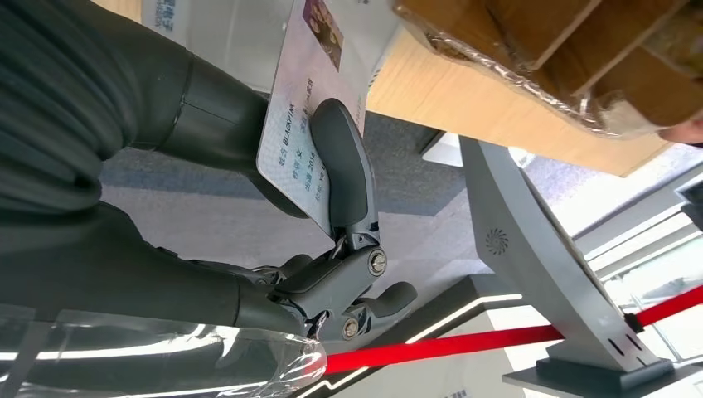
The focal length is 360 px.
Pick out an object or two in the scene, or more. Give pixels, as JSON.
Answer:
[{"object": "ID card", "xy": [299, 111]}]

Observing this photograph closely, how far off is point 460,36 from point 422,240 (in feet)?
7.090

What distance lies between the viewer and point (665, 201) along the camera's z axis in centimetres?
256.8

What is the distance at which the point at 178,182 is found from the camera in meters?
1.319

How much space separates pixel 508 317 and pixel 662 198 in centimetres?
141.2

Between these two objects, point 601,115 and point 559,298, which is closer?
point 601,115

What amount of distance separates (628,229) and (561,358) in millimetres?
2305

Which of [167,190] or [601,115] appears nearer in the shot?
[601,115]

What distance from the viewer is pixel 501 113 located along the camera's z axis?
322mm

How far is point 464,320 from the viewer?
116.26 inches

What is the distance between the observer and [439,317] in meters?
3.160

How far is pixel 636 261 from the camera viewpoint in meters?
3.193

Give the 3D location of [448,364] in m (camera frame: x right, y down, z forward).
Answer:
(0.846, 1.398, 3.084)

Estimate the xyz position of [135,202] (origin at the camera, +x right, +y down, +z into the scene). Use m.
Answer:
(-0.818, -0.003, 1.349)

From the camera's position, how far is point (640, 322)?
1214mm

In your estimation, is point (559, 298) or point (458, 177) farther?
point (458, 177)

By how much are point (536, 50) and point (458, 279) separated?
309.6cm

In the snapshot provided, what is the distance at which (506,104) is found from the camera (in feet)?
1.030
